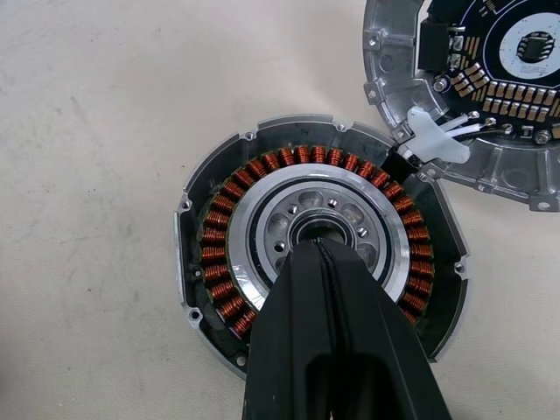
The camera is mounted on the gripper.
Can you tell how far the lid at pixel x=491, y=80 is from the camera in millimeters?

97

I'd like to know the distance between the lid at pixel x=491, y=80 and the surface at x=165, y=396. In millimeters, please.

137

how far away is the surface at x=163, y=131 from the camera in this shot
In millimeters, please.

149

What depth does the camera see the surface at x=38, y=328 at in millimeters?

113

quick check: the surface at x=165, y=396 or the surface at x=544, y=28 closer to cam?

surface at x=544, y=28

Looking at this photo, what's the depth of the surface at x=384, y=254 in millimeters?

112

How far is the motor housing at pixel x=282, y=226 from me, looking through this camera in millimeters?

113

Quick check: how far is the motor housing at pixel x=282, y=226 from the surface at x=384, y=254 in millimeters?

34

